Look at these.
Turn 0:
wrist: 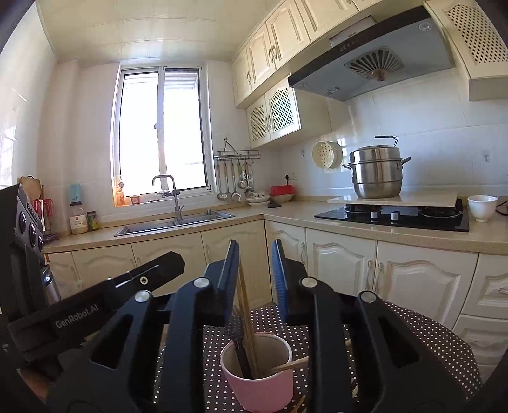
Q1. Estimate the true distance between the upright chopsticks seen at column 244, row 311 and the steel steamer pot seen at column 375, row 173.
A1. 85.0cm.

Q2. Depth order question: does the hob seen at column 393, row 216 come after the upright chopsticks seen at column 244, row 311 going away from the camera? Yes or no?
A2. Yes.

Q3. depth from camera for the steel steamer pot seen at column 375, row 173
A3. 78.6cm.

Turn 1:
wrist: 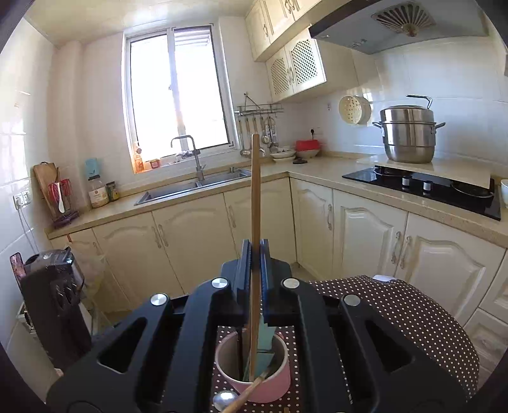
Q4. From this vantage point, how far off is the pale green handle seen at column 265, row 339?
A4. 18.5cm.

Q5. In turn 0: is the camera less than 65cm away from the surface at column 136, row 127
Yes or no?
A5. No.

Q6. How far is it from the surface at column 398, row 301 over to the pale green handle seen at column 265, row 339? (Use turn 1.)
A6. 28.6cm.

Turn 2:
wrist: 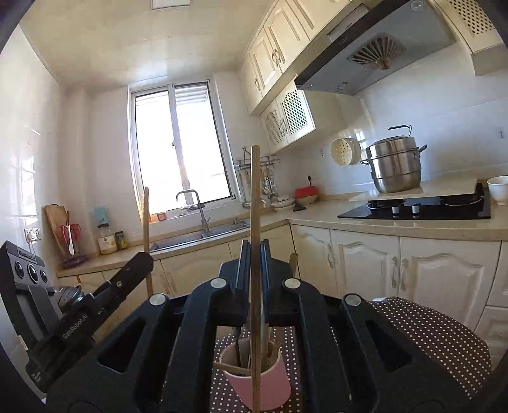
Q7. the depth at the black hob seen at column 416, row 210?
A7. 55.3cm.

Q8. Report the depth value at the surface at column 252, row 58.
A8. 151.8cm.

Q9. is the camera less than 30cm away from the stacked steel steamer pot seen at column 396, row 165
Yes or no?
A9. No.

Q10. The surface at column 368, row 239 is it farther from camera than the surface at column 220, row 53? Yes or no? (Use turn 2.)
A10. No.

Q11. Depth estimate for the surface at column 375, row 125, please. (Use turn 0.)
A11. 104.4cm.

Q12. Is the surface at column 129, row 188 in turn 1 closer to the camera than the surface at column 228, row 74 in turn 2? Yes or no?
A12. Yes.

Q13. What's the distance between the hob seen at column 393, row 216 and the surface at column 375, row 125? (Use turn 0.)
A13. 72.7cm.

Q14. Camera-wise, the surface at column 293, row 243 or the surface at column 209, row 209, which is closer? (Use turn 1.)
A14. The surface at column 209, row 209.

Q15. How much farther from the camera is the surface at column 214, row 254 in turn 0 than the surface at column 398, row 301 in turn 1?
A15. 89.3cm.

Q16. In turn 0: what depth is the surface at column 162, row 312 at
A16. 6.3cm.

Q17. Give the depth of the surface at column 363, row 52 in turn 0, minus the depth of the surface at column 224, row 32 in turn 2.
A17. -60.5cm.

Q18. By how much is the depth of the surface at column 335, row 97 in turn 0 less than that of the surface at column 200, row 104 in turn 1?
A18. 40.4cm.

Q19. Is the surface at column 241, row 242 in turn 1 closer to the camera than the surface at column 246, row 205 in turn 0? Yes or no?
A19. Yes.

